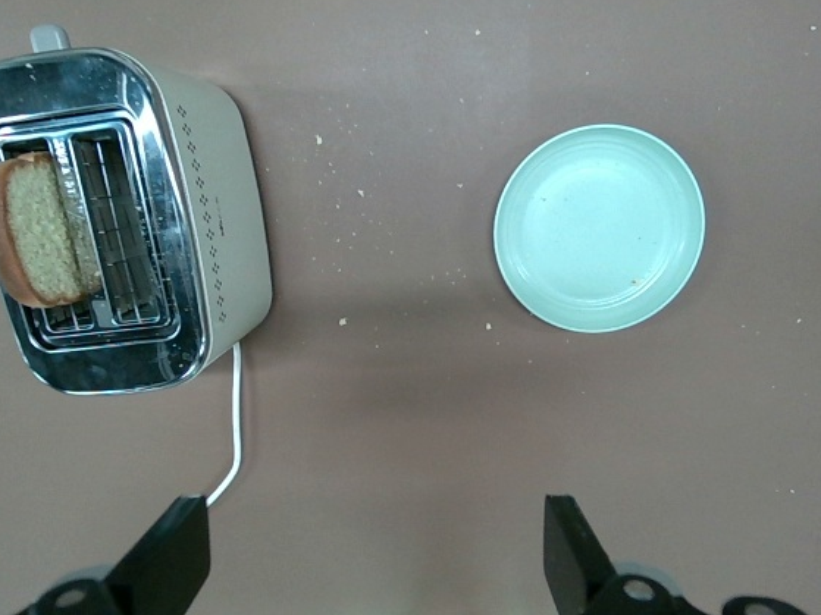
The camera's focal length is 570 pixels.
The camera is separated from the toaster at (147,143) by 15.3 in.
The hand-frame displacement from the fingertips to the bread is 9.6 in to the left, 2.7 in up and 8.6 in forward.
In the wrist camera image, pointing straight at the toaster requires the gripper to move up.
The toaster lies to the gripper's left.
